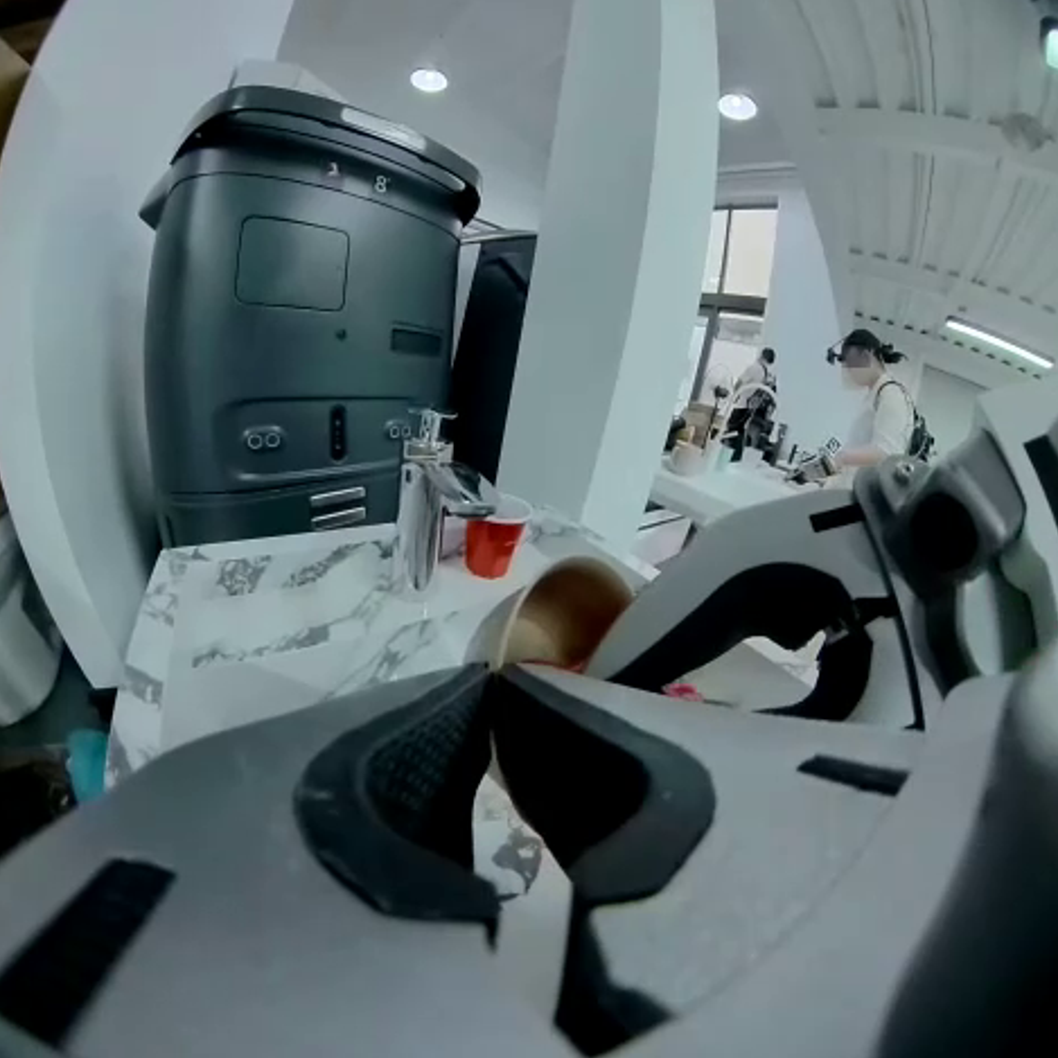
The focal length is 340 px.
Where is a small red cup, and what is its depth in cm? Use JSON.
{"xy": [492, 538], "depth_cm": 34.0}
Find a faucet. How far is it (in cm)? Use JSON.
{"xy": [438, 486], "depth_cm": 19.9}
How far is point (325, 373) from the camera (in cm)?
47.4
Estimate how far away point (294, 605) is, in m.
0.27
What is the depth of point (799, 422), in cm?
349.9
